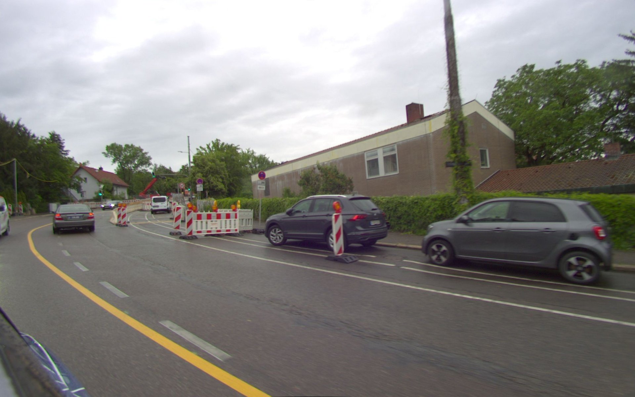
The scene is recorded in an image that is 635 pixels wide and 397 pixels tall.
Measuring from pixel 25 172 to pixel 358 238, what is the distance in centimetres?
4919

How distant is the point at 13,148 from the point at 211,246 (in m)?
44.5

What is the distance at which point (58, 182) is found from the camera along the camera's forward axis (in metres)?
44.8

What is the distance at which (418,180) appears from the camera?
2177 centimetres

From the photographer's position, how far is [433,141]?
2097 centimetres

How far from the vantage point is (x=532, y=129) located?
25898 mm

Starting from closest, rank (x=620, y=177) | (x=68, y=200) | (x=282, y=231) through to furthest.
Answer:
(x=282, y=231)
(x=620, y=177)
(x=68, y=200)

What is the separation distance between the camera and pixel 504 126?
26456mm

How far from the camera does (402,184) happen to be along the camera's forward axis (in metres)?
22.9

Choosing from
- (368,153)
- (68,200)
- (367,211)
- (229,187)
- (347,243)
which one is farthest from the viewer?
(229,187)

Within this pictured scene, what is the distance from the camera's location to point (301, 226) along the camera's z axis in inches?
413

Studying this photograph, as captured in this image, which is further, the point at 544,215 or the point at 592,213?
the point at 544,215

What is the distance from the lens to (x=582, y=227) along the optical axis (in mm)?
5850

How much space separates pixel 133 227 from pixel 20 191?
103 feet

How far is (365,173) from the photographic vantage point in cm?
2584

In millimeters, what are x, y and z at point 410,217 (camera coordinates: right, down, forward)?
(3681, 735, 12393)

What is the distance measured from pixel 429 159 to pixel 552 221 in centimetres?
1548

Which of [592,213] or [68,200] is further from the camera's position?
[68,200]

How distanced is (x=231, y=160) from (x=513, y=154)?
5053 centimetres

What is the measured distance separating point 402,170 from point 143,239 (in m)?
16.4

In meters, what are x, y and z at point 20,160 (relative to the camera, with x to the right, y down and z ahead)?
(-36.71, -4.49, 41.47)

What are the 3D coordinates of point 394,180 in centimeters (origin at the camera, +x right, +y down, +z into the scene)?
(585, -117, 2350)
